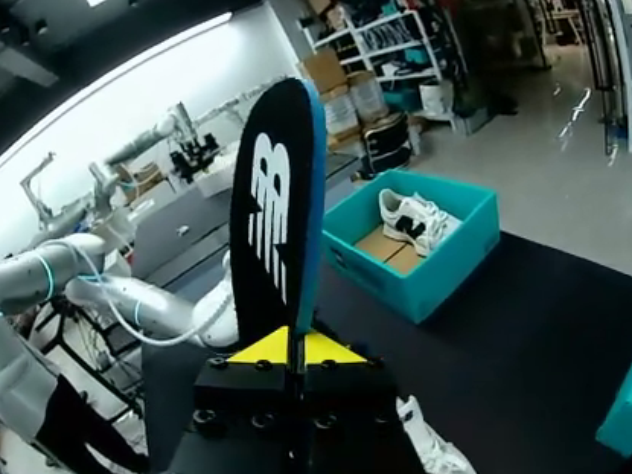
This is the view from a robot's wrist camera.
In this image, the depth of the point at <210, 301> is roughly 0.54 metres.
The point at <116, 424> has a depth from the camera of 1.63 metres.
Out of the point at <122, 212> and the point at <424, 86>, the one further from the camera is the point at <122, 212>.
